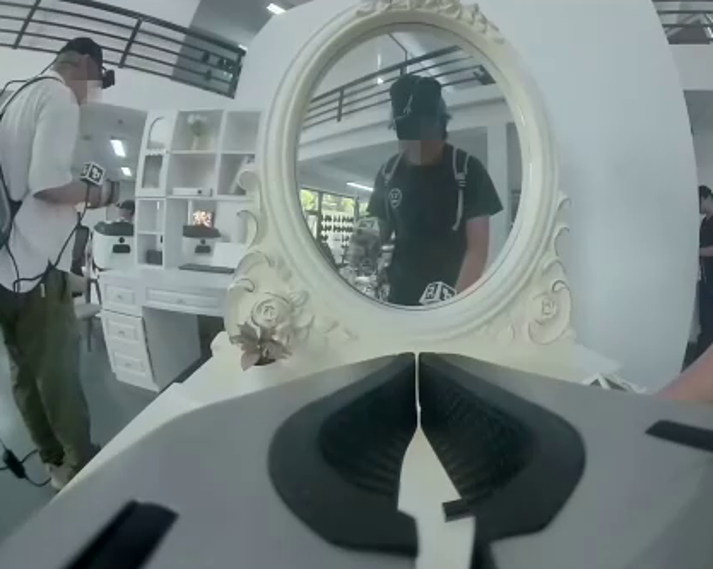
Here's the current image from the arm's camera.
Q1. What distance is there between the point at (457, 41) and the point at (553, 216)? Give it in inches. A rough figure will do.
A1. 17 inches

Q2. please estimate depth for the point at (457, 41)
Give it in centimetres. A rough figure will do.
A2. 35 centimetres

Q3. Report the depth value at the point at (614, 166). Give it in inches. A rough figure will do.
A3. 17 inches

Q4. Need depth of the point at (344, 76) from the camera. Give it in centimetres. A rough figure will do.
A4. 39 centimetres

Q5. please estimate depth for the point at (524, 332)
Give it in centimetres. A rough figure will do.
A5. 44 centimetres

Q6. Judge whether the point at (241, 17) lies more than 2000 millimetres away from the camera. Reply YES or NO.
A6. YES

